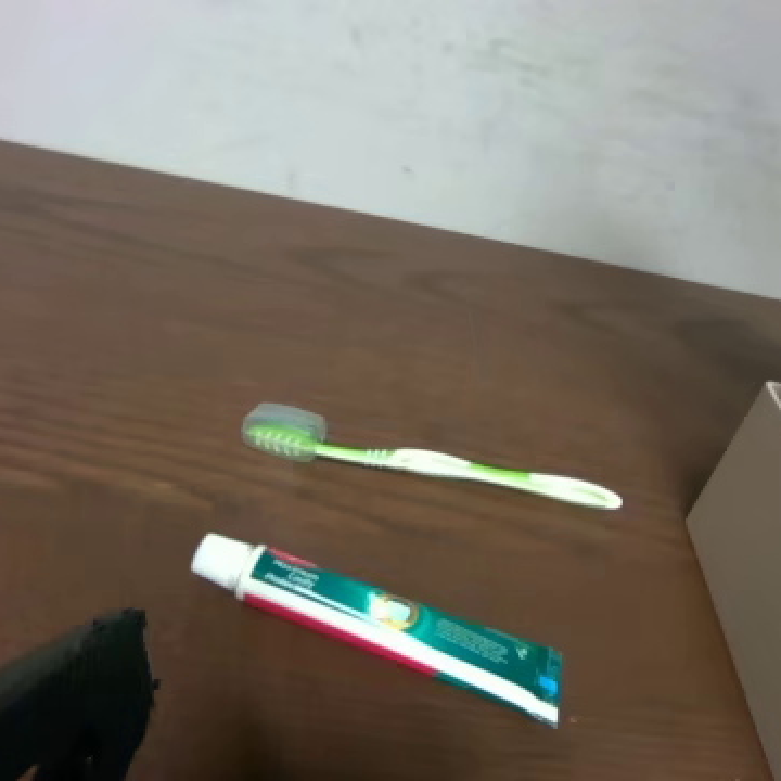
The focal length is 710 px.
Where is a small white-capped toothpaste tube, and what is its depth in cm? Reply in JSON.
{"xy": [445, 647], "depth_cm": 25.8}
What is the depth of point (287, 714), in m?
0.237
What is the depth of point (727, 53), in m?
0.523
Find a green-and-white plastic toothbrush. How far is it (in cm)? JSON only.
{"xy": [285, 430], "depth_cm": 33.3}
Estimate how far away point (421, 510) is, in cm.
32.9
